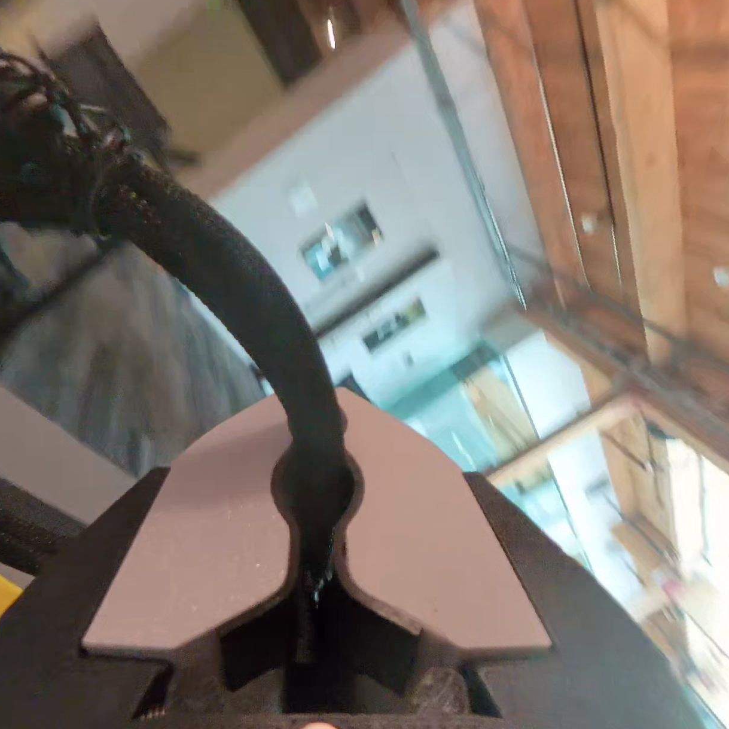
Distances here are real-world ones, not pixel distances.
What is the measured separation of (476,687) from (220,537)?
0.044 m

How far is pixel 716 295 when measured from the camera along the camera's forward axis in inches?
152.89

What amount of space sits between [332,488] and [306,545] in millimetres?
14

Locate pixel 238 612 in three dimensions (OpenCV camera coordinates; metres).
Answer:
(-0.018, 0.036, 0.063)

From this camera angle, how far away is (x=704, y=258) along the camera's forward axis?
3793mm

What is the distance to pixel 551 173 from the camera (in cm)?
471.0

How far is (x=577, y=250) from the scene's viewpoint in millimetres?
5232

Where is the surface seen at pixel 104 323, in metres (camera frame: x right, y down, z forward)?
(-1.539, -0.215, 2.715)

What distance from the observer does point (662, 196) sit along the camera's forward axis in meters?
3.634

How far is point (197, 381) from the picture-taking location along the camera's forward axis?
3.517 m

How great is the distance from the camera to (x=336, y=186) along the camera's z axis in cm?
475.1

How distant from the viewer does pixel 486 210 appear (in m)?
5.034

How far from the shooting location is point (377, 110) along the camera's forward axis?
456.2 cm

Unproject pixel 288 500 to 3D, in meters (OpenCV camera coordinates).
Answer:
(-0.016, 0.029, 0.094)
